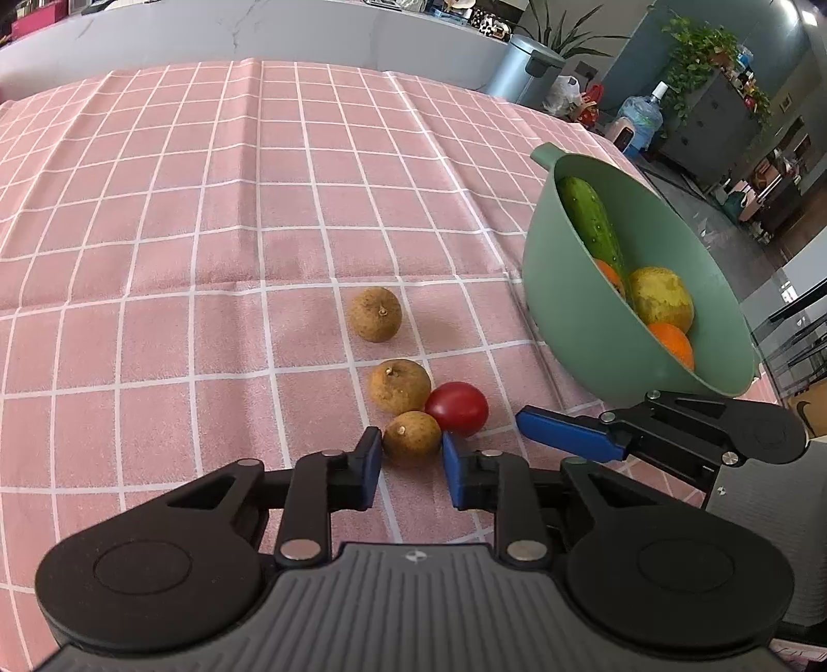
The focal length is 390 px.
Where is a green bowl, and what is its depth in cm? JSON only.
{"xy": [578, 309], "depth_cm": 17.7}
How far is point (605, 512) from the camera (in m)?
0.07
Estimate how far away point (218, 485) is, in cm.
8.3
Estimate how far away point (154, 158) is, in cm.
20.6
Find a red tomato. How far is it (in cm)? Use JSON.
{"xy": [458, 408], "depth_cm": 16.7}
